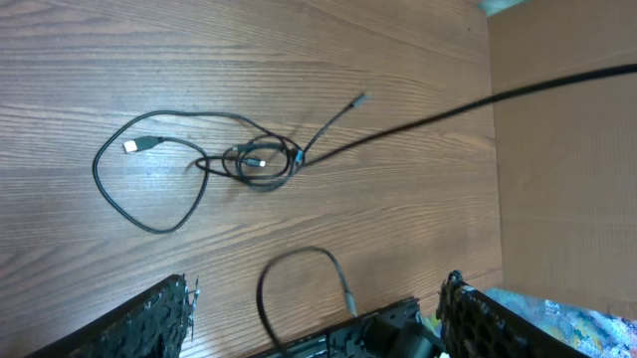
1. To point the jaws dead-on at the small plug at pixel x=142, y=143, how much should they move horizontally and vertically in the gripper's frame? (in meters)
0.233 m to the left / 0.072 m down.
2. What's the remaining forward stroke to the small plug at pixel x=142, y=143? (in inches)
13.0 in.
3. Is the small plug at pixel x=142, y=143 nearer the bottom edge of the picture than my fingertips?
No.
